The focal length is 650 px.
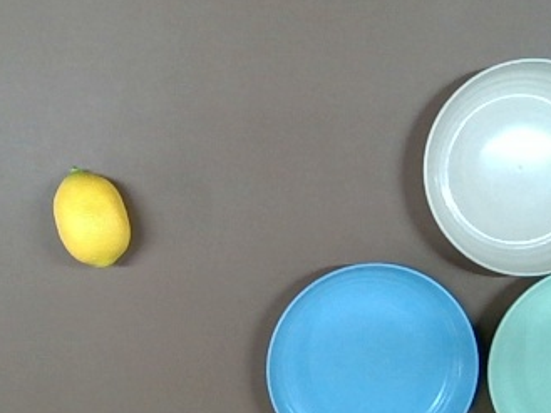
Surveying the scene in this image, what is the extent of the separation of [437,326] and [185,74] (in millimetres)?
334

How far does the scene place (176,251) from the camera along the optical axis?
1.997 feet

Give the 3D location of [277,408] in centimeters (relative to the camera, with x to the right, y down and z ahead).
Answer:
(0.1, 18.9, 60.0)

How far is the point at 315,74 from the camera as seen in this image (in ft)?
2.012

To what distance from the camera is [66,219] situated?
546 millimetres

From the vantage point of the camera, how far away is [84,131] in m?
0.598

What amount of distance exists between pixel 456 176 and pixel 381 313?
0.146 meters

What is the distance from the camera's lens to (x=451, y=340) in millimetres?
615

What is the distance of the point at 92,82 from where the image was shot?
1.959 feet

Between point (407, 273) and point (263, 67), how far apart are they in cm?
23.2

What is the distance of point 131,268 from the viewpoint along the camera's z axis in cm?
60.6

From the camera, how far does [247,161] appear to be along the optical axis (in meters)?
0.611

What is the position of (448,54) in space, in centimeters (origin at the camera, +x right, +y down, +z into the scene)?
(15.9, -14.1, 62.2)

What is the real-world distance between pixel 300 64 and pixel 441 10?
0.139 metres

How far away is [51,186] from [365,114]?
0.302 metres

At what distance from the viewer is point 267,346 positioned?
2.030 ft

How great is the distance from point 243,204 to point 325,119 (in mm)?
110

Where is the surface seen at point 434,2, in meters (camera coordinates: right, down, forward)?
(0.146, -0.188, 0.620)
